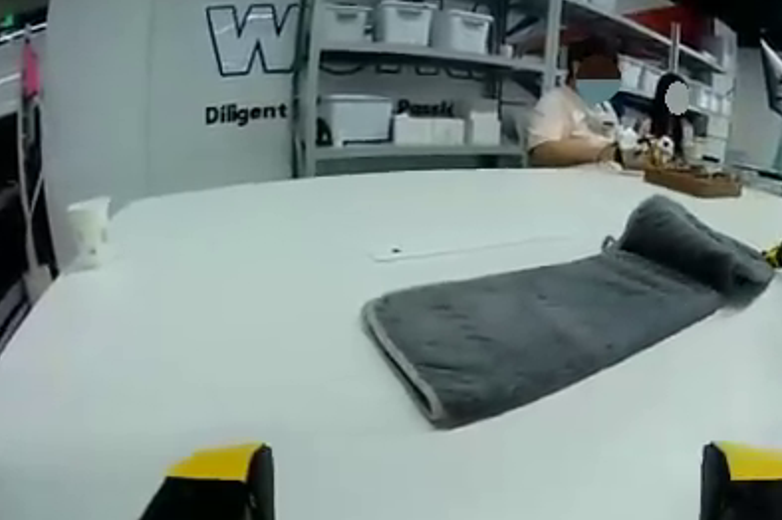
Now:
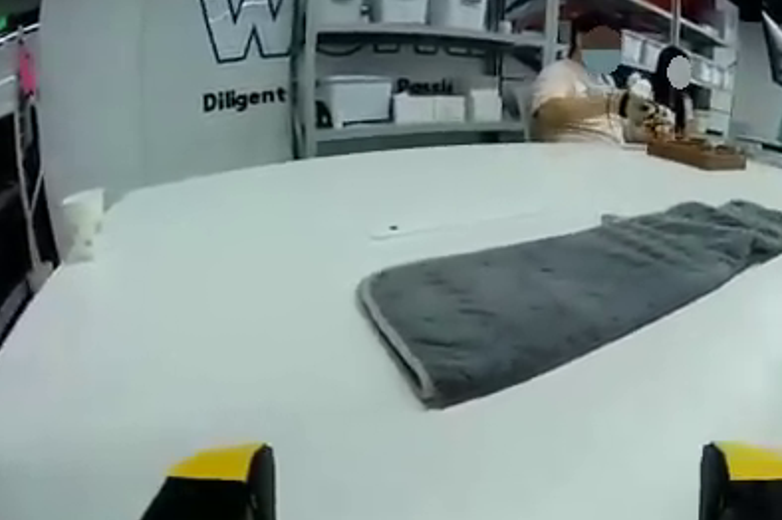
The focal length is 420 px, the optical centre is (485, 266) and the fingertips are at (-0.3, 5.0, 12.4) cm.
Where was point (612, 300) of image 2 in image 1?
[607, 328]
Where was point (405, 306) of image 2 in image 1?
[411, 330]
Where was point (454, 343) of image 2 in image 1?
[458, 367]
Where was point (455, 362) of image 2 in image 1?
[463, 385]
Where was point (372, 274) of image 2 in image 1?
[377, 298]
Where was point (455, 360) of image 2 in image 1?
[463, 384]
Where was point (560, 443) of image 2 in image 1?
[561, 463]
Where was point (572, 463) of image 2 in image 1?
[573, 482]
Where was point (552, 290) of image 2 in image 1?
[551, 317]
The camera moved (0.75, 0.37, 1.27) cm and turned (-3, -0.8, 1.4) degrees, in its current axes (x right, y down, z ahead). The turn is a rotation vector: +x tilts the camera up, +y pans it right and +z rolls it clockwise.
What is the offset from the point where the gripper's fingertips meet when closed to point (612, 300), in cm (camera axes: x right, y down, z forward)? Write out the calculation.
In image 1: (607, 328)
Lens distortion: small
With the camera's turn undone = (607, 328) rotated by (3, 0.8, -1.4) degrees = (614, 303)
Parallax in y = 303 - 300 = 3 px, too small to triangulate
Depth by eye ≈ 34.1 cm
Right of the camera ≈ 10.6 cm
Down from the camera ≈ 2.9 cm
Offset = (right, down, depth) - fingertips = (10.6, 2.9, 34.1) - (-0.3, 5.0, 12.4) = (10.9, -2.1, 21.7) cm
Would closing now pinch that exact spot? no
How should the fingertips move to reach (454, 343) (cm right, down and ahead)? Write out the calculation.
In image 1: (458, 367)
Lens distortion: too large to triangulate
Depth by eye ≈ 27.4 cm
Right of the camera = (x - centre x) * depth / focal length = (454 - 485) * 27.4 / 420 = -2.0 cm
Down from the camera = (y - centre y) * depth / focal length = (343 - 266) * 27.4 / 420 = 5.0 cm
Offset = (right, down, depth) - fingertips = (-2.0, 5.0, 27.4) - (-0.3, 5.0, 12.4) = (-1.7, 0.0, 15.0) cm
Would closing now pinch that exact spot? no
